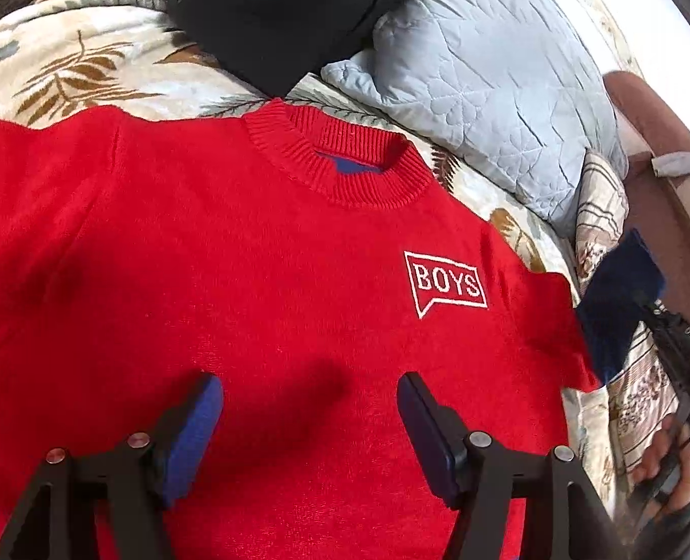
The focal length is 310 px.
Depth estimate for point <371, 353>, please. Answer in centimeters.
around 15.8 cm
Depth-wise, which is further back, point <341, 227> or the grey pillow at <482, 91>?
the grey pillow at <482, 91>
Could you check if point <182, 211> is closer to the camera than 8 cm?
no
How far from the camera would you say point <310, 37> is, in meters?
around 0.217 m
